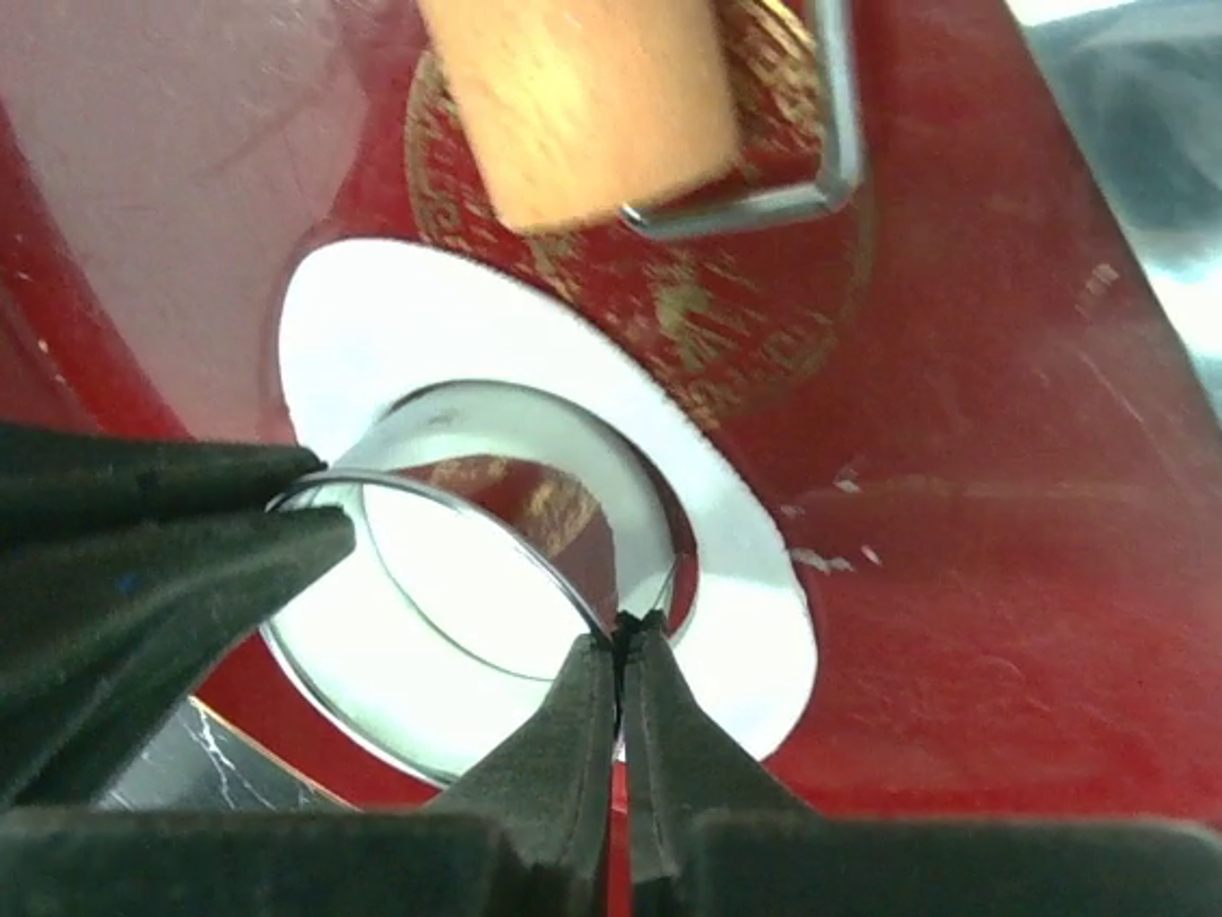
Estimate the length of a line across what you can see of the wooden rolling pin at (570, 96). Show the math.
Real span ~ 2.9 cm
Edges: (462, 120), (722, 65)
Span in pixels = sqrt((722 - 462)**2 + (120 - 65)**2) = 266 px
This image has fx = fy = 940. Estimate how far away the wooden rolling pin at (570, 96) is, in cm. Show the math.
Distance = focal length * real span / span in pixels = 940 * 2.9 / 266 = 10.2 cm
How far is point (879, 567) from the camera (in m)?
0.153
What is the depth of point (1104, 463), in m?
0.129
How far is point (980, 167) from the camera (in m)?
0.113
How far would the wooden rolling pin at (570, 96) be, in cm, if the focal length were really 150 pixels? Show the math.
Distance = focal length * real span / span in pixels = 150 * 2.9 / 266 = 1.6 cm
